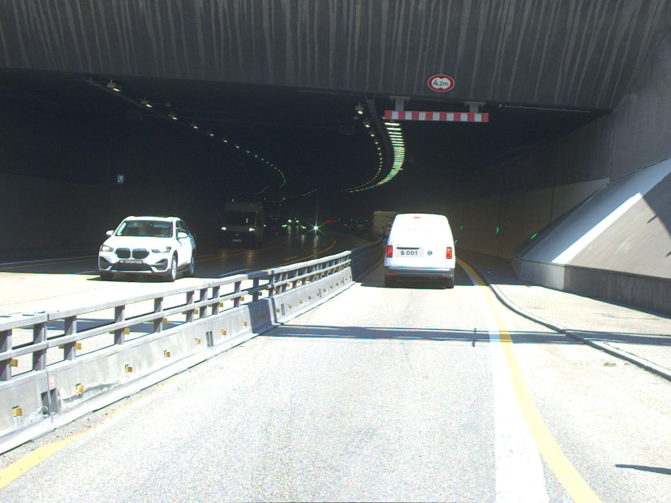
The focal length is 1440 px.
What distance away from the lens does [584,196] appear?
156 feet

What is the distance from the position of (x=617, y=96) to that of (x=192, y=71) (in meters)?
11.9

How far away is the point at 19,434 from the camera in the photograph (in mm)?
9553

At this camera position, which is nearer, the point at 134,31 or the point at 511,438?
the point at 511,438

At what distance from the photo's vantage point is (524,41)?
38295 mm

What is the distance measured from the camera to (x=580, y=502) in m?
8.37

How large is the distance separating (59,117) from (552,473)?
53.7 metres

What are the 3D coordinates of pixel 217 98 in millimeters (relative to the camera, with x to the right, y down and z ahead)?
(-3739, -4838, 45653)

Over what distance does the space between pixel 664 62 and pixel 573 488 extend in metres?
31.2

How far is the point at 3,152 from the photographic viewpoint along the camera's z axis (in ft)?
175

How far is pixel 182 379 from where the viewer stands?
14161mm

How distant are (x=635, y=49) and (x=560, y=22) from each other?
229cm

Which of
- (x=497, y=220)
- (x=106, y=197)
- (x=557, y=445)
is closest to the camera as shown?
(x=557, y=445)

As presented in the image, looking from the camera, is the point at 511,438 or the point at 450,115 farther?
the point at 450,115

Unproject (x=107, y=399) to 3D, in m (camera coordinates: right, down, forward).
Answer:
(-1.86, 1.20, 11.74)

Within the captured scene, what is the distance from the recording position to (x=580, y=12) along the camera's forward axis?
122ft

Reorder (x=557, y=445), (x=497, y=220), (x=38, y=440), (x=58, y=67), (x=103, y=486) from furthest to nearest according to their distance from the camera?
(x=497, y=220) → (x=58, y=67) → (x=557, y=445) → (x=38, y=440) → (x=103, y=486)

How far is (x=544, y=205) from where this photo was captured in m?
57.7

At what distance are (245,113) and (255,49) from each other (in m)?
11.1

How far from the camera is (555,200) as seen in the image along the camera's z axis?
5504 centimetres

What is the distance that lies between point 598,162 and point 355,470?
36.7 m

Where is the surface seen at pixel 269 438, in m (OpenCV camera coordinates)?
(-0.49, 1.37, 10.58)

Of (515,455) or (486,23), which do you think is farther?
(486,23)
